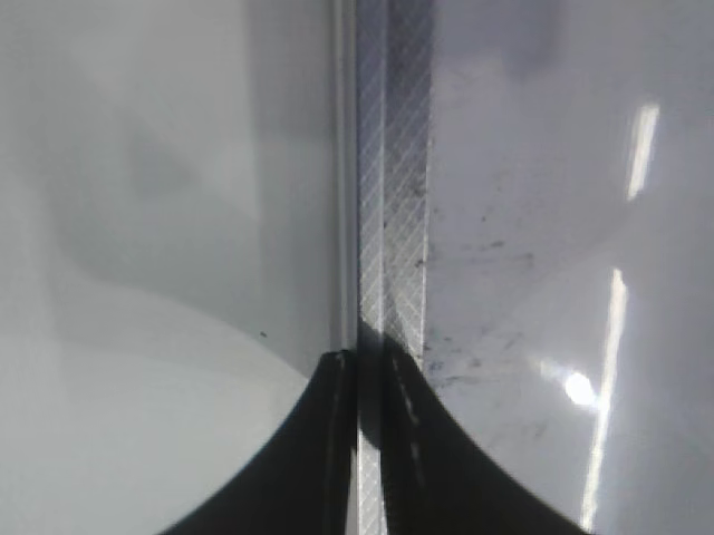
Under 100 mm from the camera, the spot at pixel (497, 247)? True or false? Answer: false
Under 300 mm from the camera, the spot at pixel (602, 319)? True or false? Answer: true
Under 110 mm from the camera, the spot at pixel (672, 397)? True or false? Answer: false
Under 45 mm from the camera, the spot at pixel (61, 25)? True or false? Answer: false
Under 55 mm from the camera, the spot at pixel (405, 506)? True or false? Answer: false
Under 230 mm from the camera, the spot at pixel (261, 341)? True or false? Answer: true
